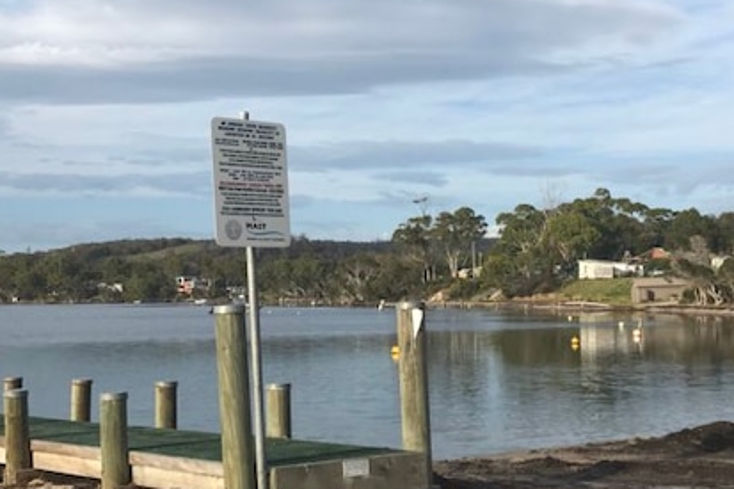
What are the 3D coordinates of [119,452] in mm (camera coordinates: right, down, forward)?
(-2586, 2172, 12563)

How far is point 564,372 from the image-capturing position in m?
41.0

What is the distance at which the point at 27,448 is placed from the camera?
50.9 feet

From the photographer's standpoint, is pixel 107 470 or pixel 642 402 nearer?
pixel 107 470

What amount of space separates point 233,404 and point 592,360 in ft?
127

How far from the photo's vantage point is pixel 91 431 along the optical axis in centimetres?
1680

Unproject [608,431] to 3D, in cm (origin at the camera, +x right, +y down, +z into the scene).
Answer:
(493, 381, 2473)

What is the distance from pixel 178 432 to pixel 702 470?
6.38 metres

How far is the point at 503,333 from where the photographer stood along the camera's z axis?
71272 mm

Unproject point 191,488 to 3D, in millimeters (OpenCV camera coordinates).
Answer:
(-1716, 2368, 11726)

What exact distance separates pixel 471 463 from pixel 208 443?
4.03m

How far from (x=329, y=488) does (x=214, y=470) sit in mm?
1422

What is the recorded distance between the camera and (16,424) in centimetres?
1546

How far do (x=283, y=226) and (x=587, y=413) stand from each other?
65.1 ft

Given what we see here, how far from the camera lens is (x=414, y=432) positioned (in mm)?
11276

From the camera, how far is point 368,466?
10.8 m

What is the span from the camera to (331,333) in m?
75.2

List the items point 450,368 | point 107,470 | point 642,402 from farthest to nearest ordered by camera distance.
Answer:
point 450,368, point 642,402, point 107,470

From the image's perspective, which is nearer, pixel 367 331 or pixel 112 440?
pixel 112 440

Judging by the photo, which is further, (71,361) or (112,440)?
(71,361)

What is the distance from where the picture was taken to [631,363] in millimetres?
44847

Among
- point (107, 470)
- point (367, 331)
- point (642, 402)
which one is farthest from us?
point (367, 331)

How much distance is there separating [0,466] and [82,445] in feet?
12.1
